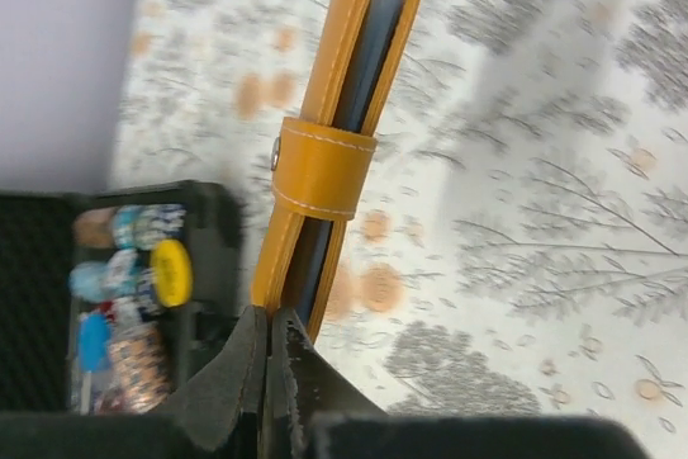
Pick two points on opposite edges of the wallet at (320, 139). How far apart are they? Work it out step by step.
Actual size ≈ 2.4 cm
Edge pixels: (281, 127), (372, 155)
Size in the image = √((372 − 281)² + (155 − 127)²) = 95 px
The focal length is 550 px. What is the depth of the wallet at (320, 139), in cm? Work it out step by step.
Depth = focal length × actual size ÷ size in the image = 550 × 2.4 ÷ 95 = 13.9 cm
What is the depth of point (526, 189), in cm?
27.0
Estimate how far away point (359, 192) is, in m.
0.143
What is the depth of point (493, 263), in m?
0.281
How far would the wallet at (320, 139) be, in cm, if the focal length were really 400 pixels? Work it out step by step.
Depth = focal length × actual size ÷ size in the image = 400 × 2.4 ÷ 95 = 10.1 cm
